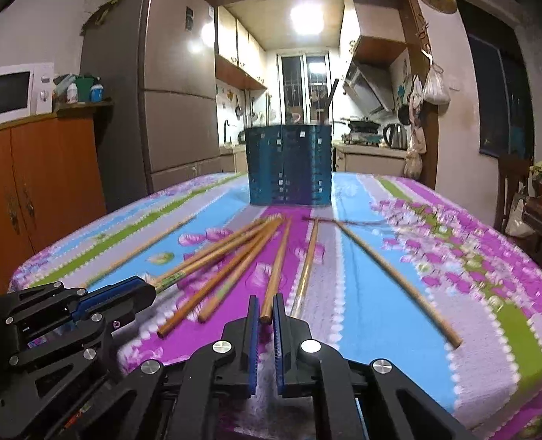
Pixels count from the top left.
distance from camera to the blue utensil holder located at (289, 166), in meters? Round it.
Somewhere near 0.37 m.
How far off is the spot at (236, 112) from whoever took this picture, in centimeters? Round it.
Somewhere near 302 cm.
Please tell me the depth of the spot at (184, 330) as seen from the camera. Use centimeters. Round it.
The depth is 13 cm.
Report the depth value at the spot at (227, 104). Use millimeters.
2728 mm from the camera.
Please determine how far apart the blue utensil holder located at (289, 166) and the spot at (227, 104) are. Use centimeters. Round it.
Roughly 281 cm.
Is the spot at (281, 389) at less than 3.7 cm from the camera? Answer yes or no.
No
